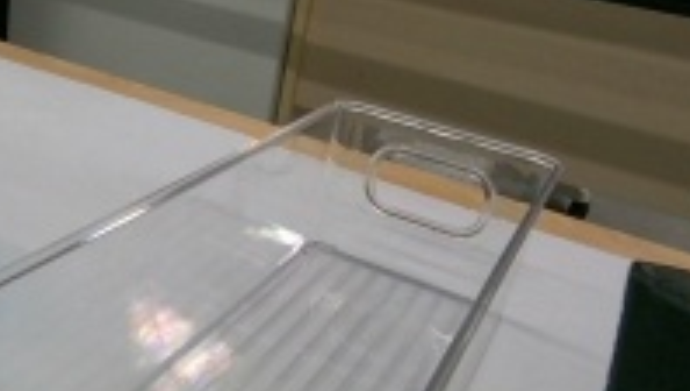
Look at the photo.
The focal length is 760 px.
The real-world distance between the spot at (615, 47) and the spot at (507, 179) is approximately 1154 millimetres.
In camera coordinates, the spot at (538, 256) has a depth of 424 millimetres.
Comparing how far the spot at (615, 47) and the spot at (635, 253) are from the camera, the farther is the spot at (615, 47).
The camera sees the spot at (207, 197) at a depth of 255 millimetres.
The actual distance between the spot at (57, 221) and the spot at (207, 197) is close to 126 millimetres.
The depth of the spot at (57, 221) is 343 millimetres.
